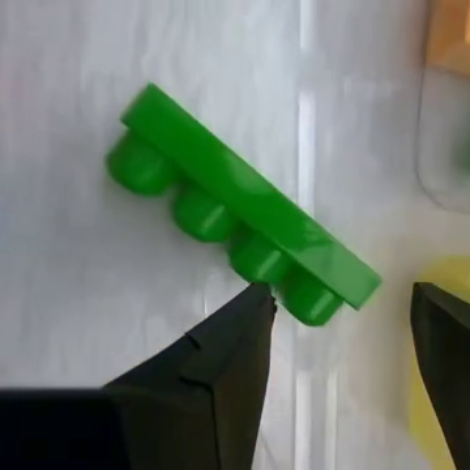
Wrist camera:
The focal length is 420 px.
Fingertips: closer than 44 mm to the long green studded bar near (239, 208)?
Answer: no
